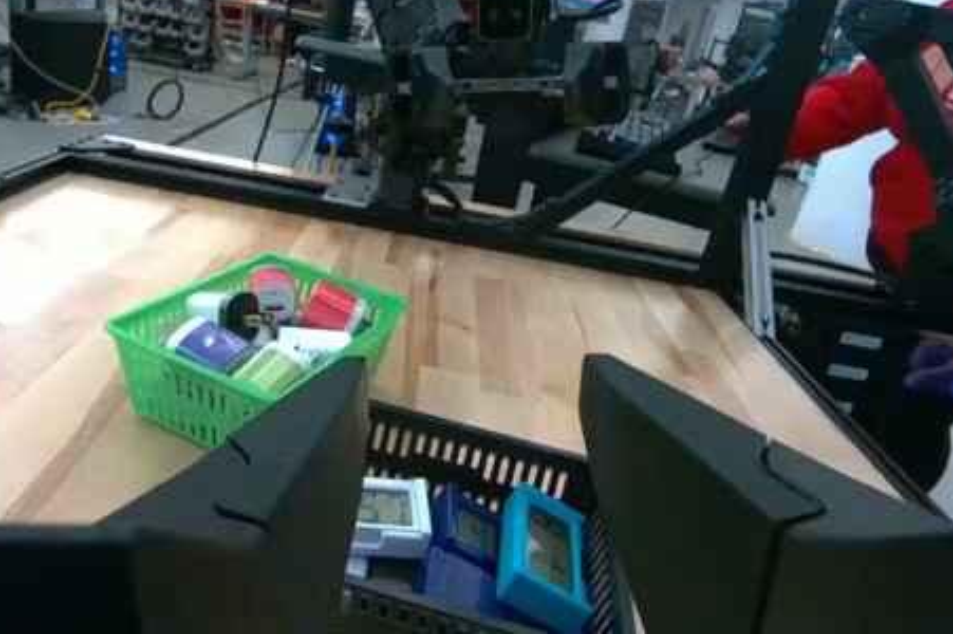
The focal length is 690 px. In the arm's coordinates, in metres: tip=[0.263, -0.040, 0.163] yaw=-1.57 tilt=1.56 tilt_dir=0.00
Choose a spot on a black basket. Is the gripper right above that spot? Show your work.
Black basket: pixel (427, 446)
Where the gripper would land: below the image
Gap right in the image ≈ 0.019 m
Gap up in the image ≈ 0.183 m
Image right, in the arm's axes = (cos(yaw), sin(yaw)) = (cos(-1.57), sin(-1.57)) = (0.001, -1.000)
Image up, in the arm's axes = (-sin(yaw), cos(yaw)) = (1.000, 0.001)
Move = gap right * image right + gap up * image up = 0.019 * (0.001, -1.000) + 0.183 * (1.000, 0.001) = (0.183, -0.019) m
Goal = tip + move = (0.263, -0.040) + (0.183, -0.019) = (0.446, -0.059) m
Distance to move = sqrt(0.183^2 + (-0.019)^2) = 0.184 m
Lined up (within 0.02 m)? 0.184 >= 0.02, so no
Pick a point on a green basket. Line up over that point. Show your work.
Green basket: pixel (189, 398)
Where the gripper would land: below the image
Gap right in the image ≈ -0.102 m
Gap up in the image ≈ 0.201 m
Image right, in the arm's axes = (cos(yaw), sin(yaw)) = (cos(-1.57), sin(-1.57)) = (0.001, -1.000)
Image up, in the arm's axes = (-sin(yaw), cos(yaw)) = (1.000, 0.001)
Move = gap right * image right + gap up * image up = -0.102 * (0.001, -1.000) + 0.201 * (1.000, 0.001) = (0.201, 0.102) m
Goal = tip + move = (0.263, -0.040) + (0.201, 0.102) = (0.464, 0.062) m
Distance to move = sqrt(0.201^2 + 0.102^2) = 0.225 m
Lined up to begin with (within 0.02 m)? 0.225 >= 0.02, so no
